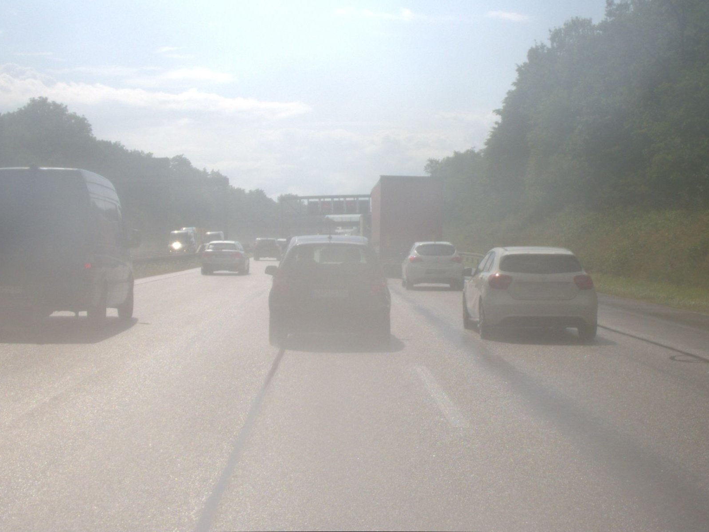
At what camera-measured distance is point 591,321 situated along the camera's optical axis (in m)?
22.3

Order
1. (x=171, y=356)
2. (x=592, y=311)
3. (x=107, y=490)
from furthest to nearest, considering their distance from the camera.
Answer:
(x=592, y=311) > (x=171, y=356) > (x=107, y=490)

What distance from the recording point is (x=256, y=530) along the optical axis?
7.92 metres

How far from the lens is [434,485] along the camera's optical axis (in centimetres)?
948

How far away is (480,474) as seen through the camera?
10.0 metres

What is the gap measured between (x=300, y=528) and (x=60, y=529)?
1275 mm

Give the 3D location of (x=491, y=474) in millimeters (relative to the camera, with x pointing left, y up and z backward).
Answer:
(-901, -1361, -9994)

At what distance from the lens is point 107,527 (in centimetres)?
806

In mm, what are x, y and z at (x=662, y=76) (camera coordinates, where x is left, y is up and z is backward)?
(-13775, 8420, -68094)

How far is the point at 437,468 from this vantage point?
10.1m

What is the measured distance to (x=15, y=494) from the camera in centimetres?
909

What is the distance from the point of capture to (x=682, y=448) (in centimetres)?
1126

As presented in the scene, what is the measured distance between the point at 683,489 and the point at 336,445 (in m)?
2.68

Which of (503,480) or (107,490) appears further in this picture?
(503,480)

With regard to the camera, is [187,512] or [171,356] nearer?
[187,512]

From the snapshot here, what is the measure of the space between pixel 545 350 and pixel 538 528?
1265 cm

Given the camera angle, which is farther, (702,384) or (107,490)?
(702,384)

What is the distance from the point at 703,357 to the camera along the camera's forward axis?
19734 millimetres

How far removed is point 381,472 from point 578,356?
1018 centimetres

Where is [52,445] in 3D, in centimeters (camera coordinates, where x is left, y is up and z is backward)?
(224, -132, -1124)

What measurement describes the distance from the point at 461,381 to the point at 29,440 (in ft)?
19.9

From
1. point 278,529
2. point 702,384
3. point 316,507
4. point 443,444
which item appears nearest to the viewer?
point 278,529

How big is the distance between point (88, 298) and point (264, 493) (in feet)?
48.2
